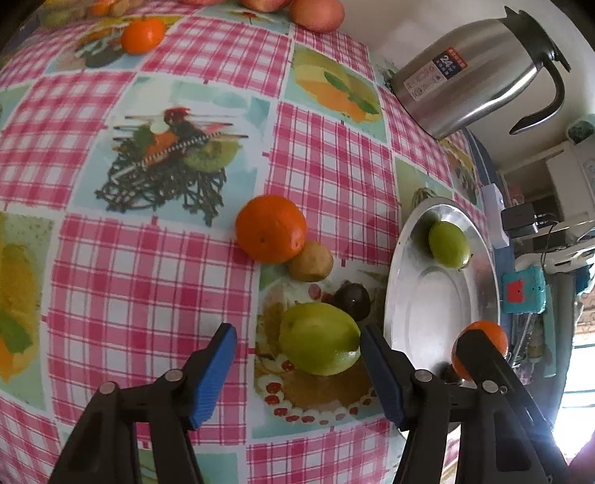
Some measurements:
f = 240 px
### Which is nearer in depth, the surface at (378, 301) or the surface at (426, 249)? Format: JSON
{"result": "surface at (378, 301)"}

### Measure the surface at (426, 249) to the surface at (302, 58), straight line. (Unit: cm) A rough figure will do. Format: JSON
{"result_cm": 23}

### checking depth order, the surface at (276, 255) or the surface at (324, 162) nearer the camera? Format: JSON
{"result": "surface at (276, 255)"}

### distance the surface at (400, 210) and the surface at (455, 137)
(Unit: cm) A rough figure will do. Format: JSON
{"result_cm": 29}

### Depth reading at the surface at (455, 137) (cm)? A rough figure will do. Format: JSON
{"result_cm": 34}

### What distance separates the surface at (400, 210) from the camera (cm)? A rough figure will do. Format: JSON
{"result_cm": 20}

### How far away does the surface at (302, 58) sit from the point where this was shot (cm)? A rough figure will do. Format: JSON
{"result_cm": 20}

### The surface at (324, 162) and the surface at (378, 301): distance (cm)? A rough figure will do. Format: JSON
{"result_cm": 11}

